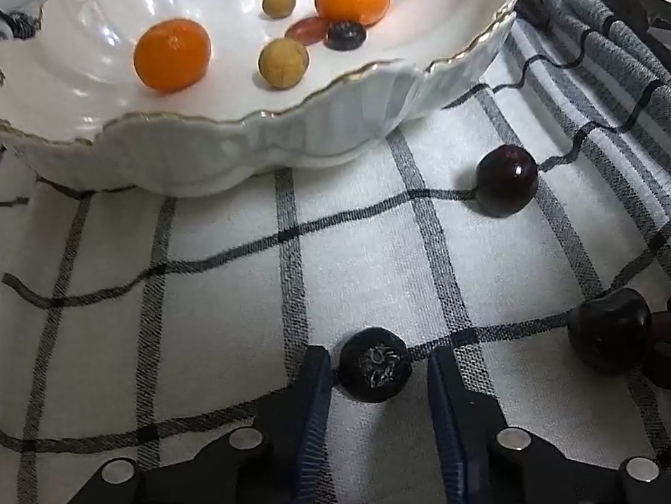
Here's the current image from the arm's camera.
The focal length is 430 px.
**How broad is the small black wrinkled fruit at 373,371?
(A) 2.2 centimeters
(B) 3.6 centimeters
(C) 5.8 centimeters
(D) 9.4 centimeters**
(A)

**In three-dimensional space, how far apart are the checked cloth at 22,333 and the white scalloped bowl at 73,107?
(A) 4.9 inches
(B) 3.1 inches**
(A)

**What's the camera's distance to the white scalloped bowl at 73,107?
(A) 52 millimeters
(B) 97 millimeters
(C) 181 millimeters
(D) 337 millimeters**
(C)

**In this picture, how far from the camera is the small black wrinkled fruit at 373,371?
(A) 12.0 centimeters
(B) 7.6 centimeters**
(A)

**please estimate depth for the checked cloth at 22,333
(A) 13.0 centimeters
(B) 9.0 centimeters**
(A)

